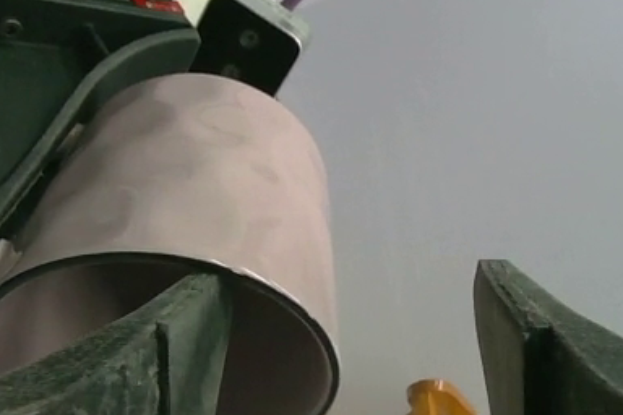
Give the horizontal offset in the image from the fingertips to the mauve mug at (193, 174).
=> left by 3.9cm
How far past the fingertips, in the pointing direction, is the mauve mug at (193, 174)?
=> ~2.2cm
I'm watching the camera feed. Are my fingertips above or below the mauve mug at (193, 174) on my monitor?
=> below
